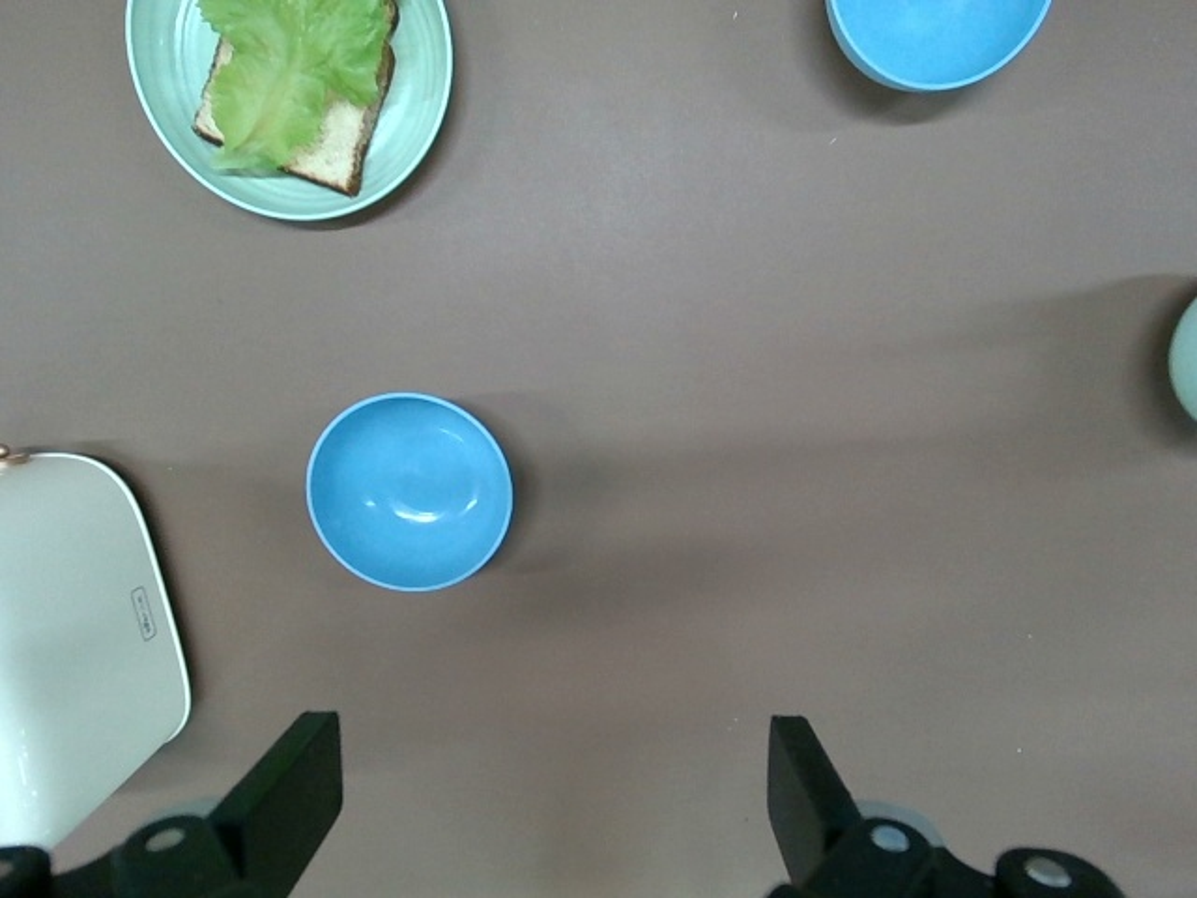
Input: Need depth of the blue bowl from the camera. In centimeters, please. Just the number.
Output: 50.9
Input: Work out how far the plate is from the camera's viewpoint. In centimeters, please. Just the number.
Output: 46.7
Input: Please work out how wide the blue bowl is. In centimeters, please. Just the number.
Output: 13.4
